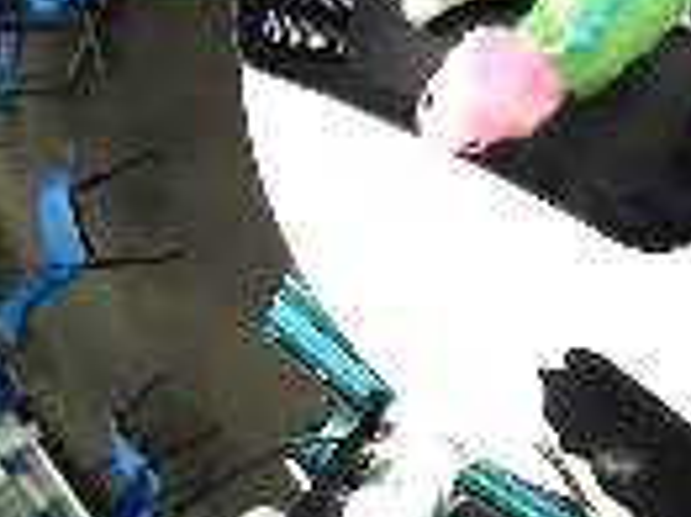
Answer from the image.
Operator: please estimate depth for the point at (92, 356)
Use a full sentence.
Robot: From the look of it, the point at (92, 356) is 3.1 m from the camera.
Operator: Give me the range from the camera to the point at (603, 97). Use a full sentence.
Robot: Measured from the camera, the point at (603, 97) is 0.3 m away.
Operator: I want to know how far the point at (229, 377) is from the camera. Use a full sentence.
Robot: Along the camera's viewing axis, the point at (229, 377) is 2.1 m out.
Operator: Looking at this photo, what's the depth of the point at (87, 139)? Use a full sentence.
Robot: Along the camera's viewing axis, the point at (87, 139) is 2.3 m out.
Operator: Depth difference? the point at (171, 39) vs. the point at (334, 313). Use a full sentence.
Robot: The point at (171, 39) sits deeper in the scene than the point at (334, 313), by 1.3 m.
